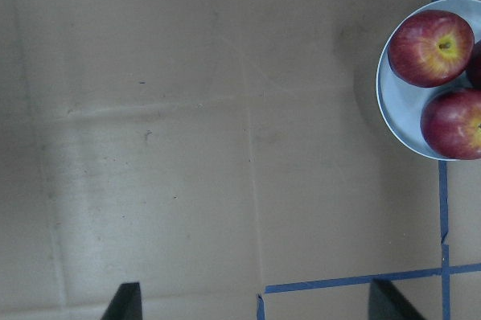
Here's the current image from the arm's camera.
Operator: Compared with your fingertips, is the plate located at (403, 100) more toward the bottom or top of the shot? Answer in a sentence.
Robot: The plate located at (403, 100) is nearer the top of the shot than the fingertips.
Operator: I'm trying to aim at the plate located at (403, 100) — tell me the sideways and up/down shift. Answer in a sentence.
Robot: Shift it 7.7 inches to the right and 3.8 inches up.
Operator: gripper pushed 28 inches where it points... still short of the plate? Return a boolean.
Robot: False
